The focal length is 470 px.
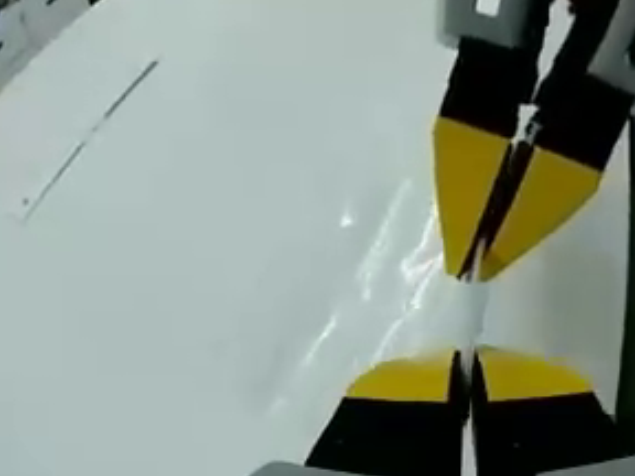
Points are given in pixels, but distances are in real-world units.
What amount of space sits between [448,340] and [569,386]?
159 millimetres

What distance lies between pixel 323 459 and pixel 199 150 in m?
0.385

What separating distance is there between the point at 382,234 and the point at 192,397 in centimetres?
16.2

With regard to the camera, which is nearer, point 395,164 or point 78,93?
point 395,164

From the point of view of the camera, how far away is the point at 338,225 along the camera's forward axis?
313mm

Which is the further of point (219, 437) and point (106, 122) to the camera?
point (106, 122)

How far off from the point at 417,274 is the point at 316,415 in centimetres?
10.1

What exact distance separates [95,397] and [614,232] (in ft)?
1.184

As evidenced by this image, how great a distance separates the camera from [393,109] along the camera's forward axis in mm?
363

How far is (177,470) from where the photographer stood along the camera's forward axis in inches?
9.84

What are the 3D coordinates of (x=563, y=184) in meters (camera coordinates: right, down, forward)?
(0.065, -0.013, 0.113)

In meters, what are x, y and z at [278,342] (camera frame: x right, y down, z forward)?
(-0.025, 0.063, 0.278)

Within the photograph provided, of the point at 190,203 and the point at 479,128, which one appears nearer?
the point at 479,128

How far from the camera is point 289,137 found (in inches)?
15.30

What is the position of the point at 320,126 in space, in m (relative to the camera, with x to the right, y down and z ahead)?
(0.002, -0.091, 0.382)

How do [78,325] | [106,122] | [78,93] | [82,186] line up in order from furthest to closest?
[78,93] > [106,122] > [82,186] > [78,325]

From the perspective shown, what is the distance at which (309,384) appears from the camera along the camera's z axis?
0.835 ft

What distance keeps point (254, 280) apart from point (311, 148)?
121 millimetres

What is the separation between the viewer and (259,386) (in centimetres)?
26.5

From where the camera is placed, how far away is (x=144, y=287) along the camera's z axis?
1.135 feet

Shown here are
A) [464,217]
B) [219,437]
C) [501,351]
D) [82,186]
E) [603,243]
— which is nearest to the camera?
[501,351]

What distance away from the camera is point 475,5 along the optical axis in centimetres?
10.4

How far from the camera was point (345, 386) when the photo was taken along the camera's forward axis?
0.808ft
